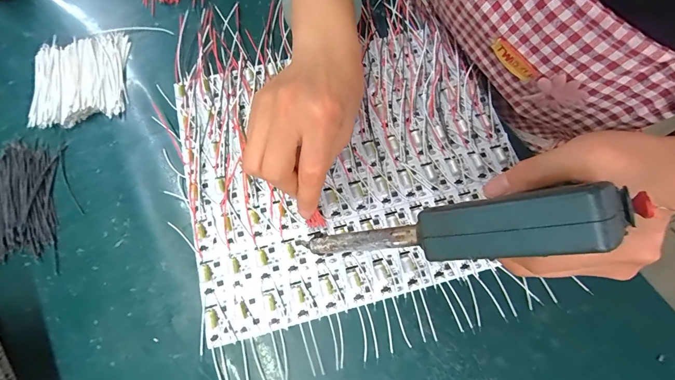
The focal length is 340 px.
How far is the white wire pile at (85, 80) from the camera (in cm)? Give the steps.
Endpoints: (34, 80), (125, 80)
Actual size ≈ 8.7 cm
Size in pixels = 125 − 34 = 91 px
Depth = focal length × actual size / size in pixels = 340 × 8.7 / 91 = 32.5 cm
